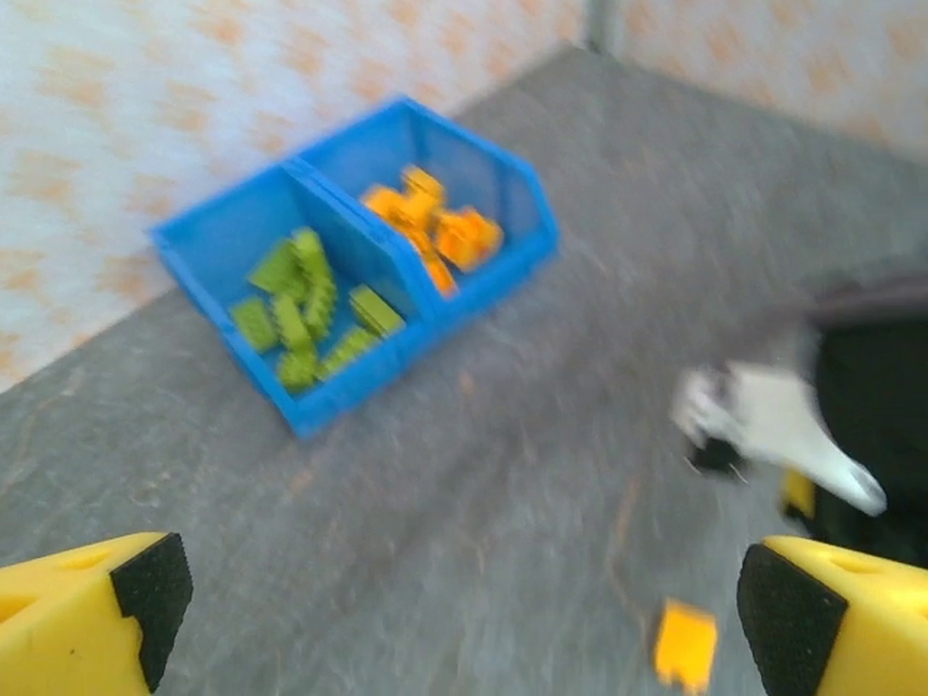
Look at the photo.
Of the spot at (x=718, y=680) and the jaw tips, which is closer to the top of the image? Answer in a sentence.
The jaw tips are nearer the top of the image than the spot at (x=718, y=680).

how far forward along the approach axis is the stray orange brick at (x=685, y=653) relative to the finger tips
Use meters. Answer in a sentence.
Along the gripper's pointing direction, the stray orange brick at (x=685, y=653) lies ahead of the fingertips by 0.172m.

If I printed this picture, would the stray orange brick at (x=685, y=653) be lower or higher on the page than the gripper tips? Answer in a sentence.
The stray orange brick at (x=685, y=653) is lower in the picture.

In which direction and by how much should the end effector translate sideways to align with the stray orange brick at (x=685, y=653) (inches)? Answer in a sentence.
The sideways correction needed to align the end effector with the stray orange brick at (x=685, y=653) is 5.6in right.

